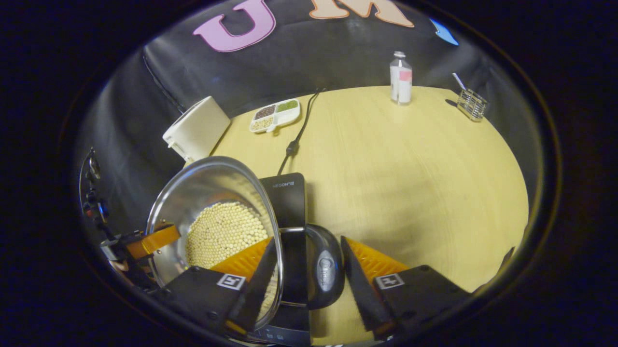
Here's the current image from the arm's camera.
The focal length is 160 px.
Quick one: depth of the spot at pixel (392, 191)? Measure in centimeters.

about 22.9 cm

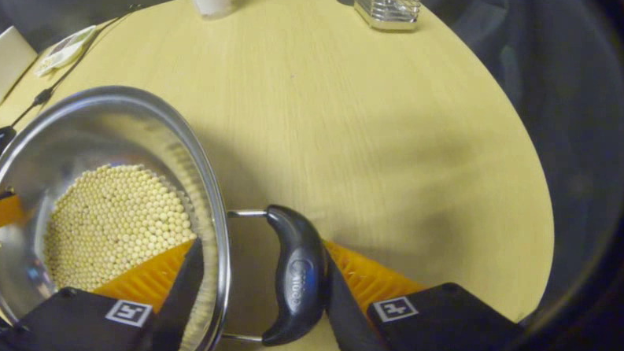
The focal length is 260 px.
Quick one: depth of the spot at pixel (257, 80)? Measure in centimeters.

about 24.4 cm

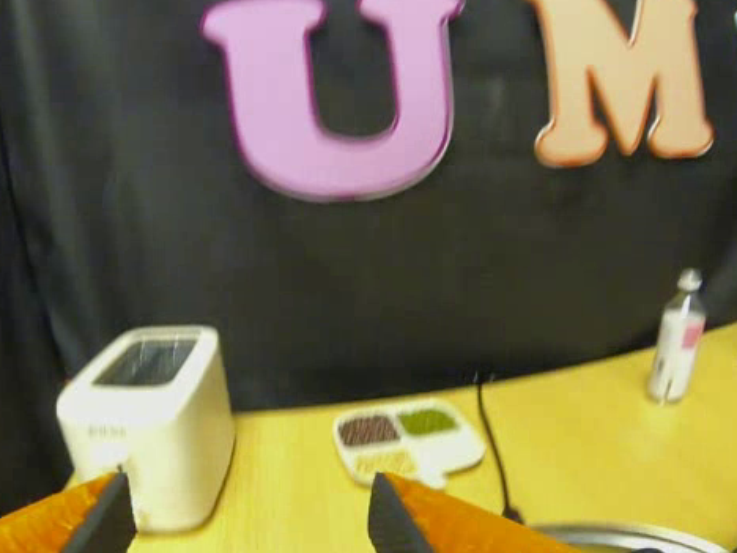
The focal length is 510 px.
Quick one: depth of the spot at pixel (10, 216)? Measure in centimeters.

about 52.4 cm

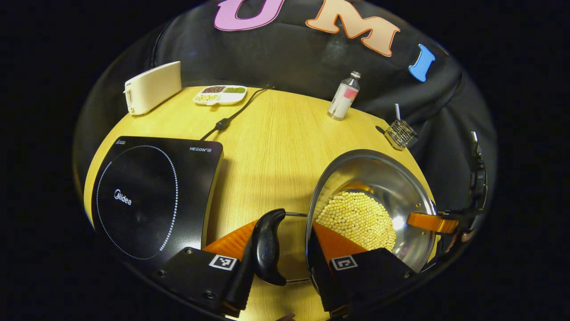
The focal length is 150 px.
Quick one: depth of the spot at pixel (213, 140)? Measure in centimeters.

about 25.0 cm

